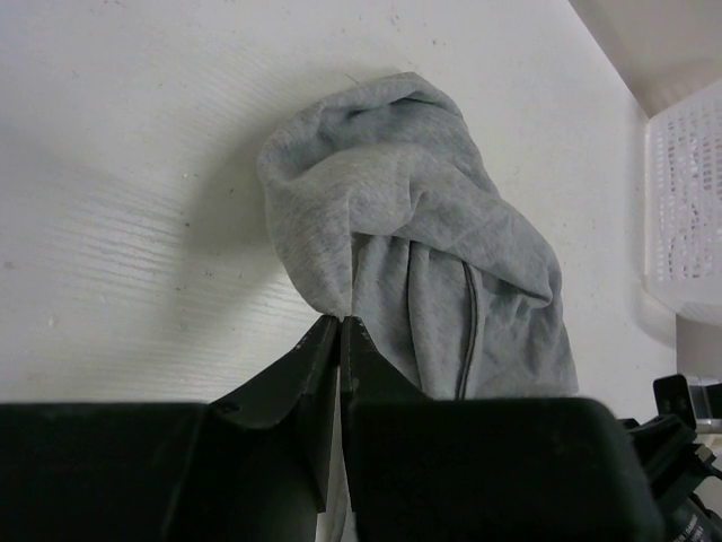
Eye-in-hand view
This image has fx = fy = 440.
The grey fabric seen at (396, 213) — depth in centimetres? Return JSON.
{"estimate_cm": 22.4}
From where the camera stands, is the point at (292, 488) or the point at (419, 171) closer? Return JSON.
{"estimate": "point at (292, 488)"}
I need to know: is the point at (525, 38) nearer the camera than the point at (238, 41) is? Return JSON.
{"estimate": false}
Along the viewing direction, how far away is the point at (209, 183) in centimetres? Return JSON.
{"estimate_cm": 20.9}
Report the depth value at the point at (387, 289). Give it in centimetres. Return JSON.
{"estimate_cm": 26.9}
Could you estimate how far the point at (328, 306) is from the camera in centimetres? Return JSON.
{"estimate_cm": 15.7}
